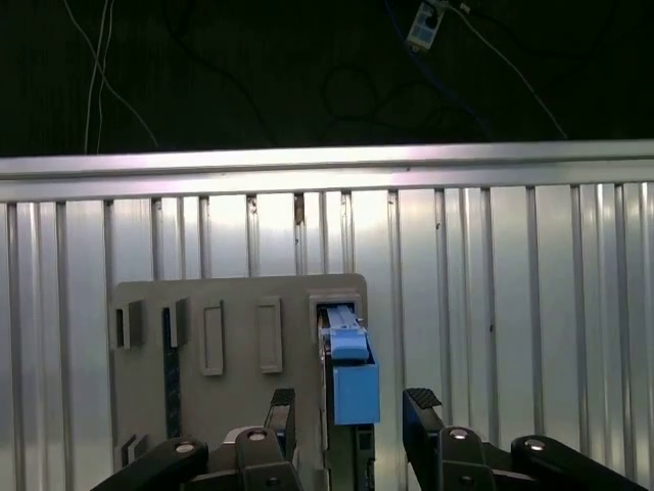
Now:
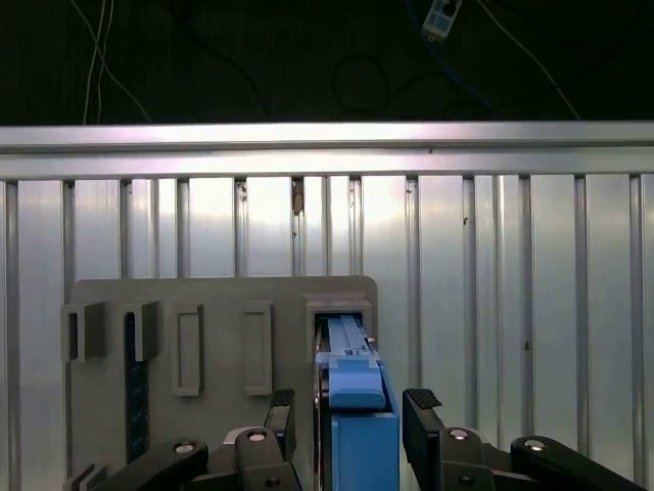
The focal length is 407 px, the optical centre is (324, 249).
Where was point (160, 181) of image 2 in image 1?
[185, 199]
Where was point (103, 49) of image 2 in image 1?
[103, 64]
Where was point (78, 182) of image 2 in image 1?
[116, 201]
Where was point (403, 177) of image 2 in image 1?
[385, 191]
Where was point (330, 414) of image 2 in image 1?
[332, 366]
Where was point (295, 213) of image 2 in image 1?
[297, 223]
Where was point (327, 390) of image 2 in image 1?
[329, 350]
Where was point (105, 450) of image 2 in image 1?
[145, 422]
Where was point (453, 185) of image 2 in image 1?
[427, 197]
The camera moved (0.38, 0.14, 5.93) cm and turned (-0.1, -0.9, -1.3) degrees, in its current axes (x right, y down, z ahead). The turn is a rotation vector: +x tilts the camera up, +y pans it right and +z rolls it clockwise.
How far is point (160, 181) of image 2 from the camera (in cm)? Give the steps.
Same point in image 1: (185, 199)
Lens distortion: small
With the camera's turn undone = (185, 199) rotated by (0.1, 0.9, 1.3) degrees = (193, 195)
Parallax in x = 193 - 160 = 33 px
Pixels from centre = 193 - 324 = -131 px
Depth = (focal length · move right - pixels from centre · move ahead) / parallax = (407 · 0.38 - (-131) · 5.93) / 33 = (154.66 - (-776.83)) / 33 = 931.49 / 33 = 28.2 cm
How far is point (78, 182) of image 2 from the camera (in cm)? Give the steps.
Same point in image 1: (116, 201)
Lens distortion: small
With the camera's turn undone = (116, 201) rotated by (0.1, 0.9, 1.3) degrees = (125, 196)
Parallax in x = 125 - 78 = 47 px
Pixels from centre = 125 - 324 = -199 px
Depth = (focal length · move right - pixels from centre · move ahead) / parallax = (407 · 0.38 - (-199) · 5.93) / 47 = (154.66 - (-1180.07)) / 47 = 1334.73 / 47 = 28.4 cm
